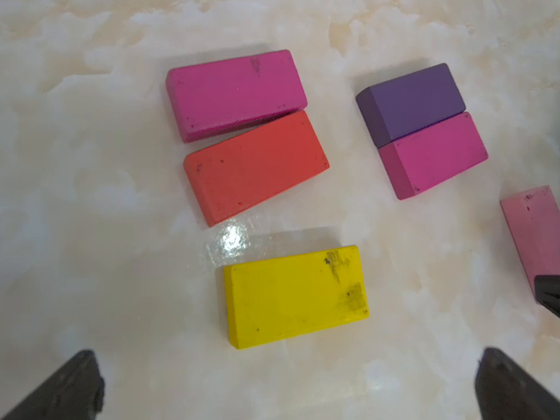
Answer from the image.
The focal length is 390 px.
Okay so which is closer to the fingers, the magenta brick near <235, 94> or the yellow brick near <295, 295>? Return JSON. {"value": "yellow brick"}
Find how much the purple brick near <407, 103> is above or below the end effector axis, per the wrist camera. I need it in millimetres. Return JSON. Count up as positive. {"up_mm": 17}
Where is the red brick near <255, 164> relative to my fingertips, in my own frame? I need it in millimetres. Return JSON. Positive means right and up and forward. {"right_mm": -16, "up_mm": 8, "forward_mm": 86}
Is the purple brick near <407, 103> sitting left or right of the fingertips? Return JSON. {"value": "right"}
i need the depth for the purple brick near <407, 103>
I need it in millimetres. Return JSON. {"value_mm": 208}
